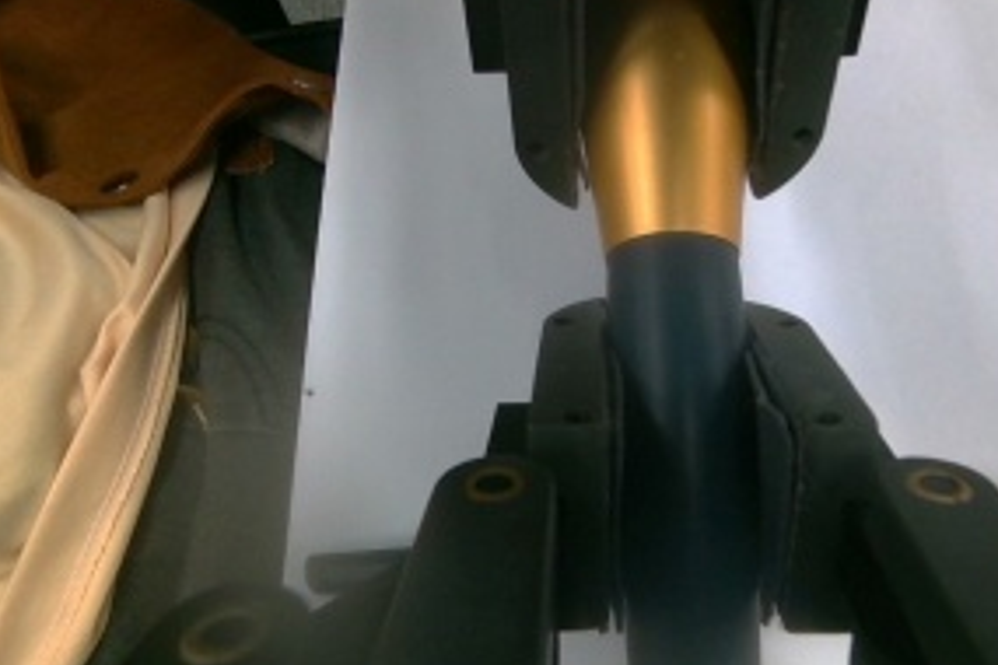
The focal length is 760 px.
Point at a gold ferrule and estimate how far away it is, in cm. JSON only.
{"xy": [667, 134], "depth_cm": 8.5}
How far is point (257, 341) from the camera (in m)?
0.266
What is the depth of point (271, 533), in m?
0.238
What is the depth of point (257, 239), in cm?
29.9
